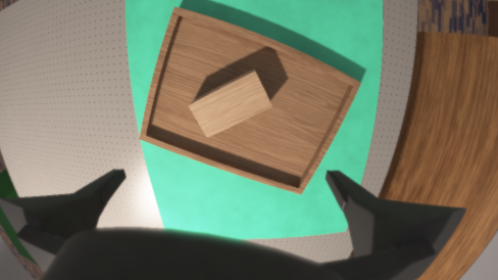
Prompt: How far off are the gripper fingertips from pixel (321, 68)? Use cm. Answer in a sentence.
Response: The gap between the jaw tips and pixel (321, 68) is about 17.3 cm.

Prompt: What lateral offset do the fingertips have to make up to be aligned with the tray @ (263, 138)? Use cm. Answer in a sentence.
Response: The horizontal offset in the image from the tool tip to the tray @ (263, 138) is 3.2 cm right.

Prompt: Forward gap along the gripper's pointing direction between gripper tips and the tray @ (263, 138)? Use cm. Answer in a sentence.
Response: In the pointing direction, the distance still to close between the jaws and the tray @ (263, 138) is 15.6 cm.

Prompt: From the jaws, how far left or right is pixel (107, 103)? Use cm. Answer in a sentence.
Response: Measured sideways from the fingers, the position of pixel (107, 103) is 16.5 cm left.

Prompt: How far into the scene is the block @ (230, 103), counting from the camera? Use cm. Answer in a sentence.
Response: From the viewpoint of this photo, the block @ (230, 103) is 21.4 cm away.

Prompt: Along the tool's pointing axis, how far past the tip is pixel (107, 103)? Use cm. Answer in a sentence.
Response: Looking down the gripper's axis, the fingertips are behind pixel (107, 103) by 16.3 cm.

